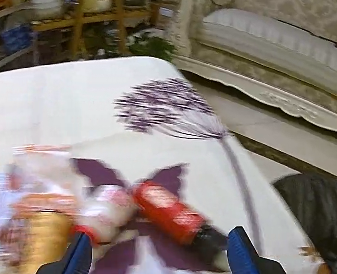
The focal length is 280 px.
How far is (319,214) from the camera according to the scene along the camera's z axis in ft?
1.140

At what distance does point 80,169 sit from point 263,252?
0.508 ft

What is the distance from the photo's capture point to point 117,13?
115.0 cm

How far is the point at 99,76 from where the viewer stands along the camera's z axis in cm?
35.4

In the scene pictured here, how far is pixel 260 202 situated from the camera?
0.213 metres

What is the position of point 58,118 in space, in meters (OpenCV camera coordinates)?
(-0.112, -0.020, 0.271)

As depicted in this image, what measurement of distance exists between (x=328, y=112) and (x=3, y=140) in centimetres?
157.1

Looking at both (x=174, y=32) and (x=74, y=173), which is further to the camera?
(x=174, y=32)

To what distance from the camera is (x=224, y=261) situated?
0.168 metres

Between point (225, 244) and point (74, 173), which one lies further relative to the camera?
point (74, 173)

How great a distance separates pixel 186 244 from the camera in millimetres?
165

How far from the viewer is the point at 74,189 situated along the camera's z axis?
18.9cm

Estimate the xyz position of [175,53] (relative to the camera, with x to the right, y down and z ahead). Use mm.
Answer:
(41, -494, 1620)

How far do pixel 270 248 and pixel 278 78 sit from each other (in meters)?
1.431

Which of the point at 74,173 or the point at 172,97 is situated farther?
the point at 172,97

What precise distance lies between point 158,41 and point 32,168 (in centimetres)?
138.6

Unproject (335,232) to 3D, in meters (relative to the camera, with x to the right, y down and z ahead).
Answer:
(0.244, 0.131, 0.338)

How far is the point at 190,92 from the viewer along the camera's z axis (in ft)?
1.103

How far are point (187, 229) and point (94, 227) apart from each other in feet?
0.187

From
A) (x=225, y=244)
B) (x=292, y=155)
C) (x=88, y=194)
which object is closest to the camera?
(x=225, y=244)

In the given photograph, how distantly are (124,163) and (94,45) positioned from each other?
1207mm

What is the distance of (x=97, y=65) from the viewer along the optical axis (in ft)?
1.243

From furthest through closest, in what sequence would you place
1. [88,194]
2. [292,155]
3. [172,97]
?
[292,155] → [172,97] → [88,194]
